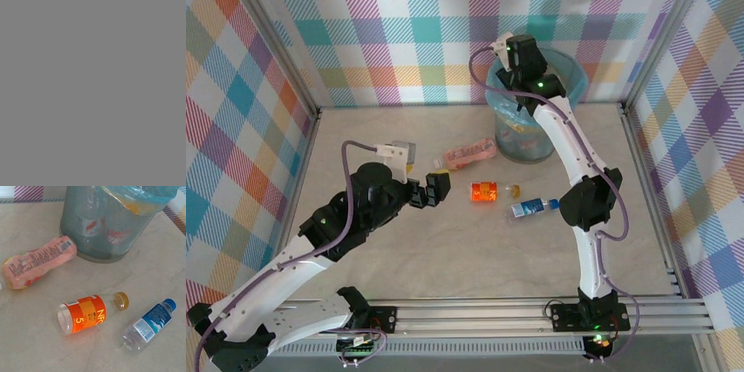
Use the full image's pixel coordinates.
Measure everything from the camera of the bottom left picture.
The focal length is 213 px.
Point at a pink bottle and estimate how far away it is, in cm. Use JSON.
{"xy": [33, 269], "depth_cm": 42.3}
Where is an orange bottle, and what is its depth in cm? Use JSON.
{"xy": [87, 314], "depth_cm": 39.2}
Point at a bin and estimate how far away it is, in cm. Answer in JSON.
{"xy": [100, 226], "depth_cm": 46.2}
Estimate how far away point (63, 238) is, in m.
0.497
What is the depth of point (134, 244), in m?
0.659
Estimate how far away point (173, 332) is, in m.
0.489
